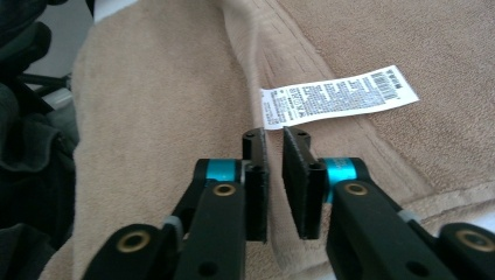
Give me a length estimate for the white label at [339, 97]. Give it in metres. 0.103
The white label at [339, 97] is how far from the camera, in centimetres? 17.8
